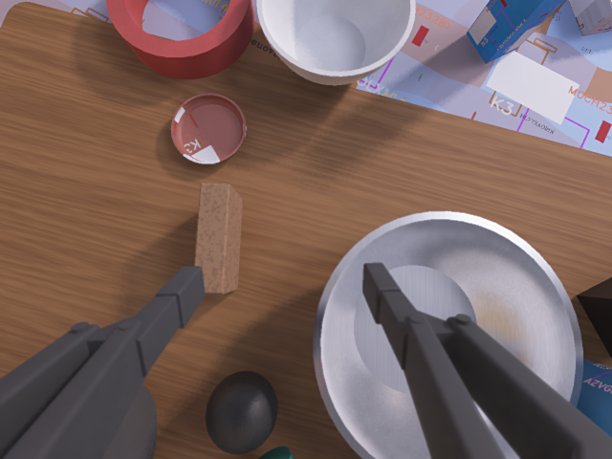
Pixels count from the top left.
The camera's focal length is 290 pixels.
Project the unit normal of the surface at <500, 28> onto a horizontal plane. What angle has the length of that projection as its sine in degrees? 90 degrees
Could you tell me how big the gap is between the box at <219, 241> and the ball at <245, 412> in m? 0.050 m
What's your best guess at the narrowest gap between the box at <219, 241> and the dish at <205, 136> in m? 0.024 m
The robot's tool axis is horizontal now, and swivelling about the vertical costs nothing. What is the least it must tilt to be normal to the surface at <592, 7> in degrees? 0 degrees
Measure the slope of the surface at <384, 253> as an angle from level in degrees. 54 degrees
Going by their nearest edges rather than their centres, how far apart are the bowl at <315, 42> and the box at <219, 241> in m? 0.086 m
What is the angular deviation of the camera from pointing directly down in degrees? 8 degrees
